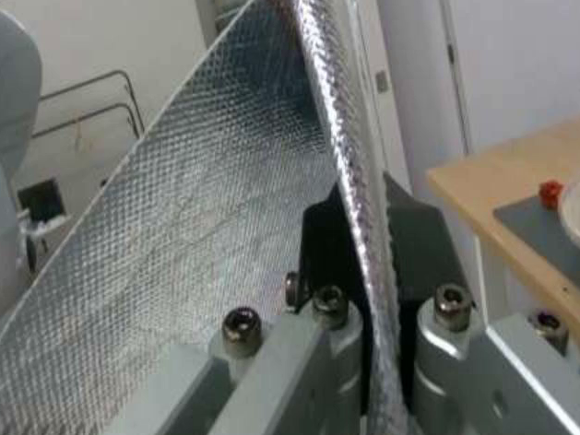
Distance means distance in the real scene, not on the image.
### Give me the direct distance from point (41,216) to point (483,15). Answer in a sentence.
The distance is about 211.9 cm.

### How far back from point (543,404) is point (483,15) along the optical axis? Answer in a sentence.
I'd say 111.3 cm.

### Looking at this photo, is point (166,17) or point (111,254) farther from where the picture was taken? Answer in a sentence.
That's point (166,17).

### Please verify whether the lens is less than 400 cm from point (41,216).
yes

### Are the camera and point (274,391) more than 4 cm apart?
yes

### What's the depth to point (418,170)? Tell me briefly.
128.9 cm, roughly.

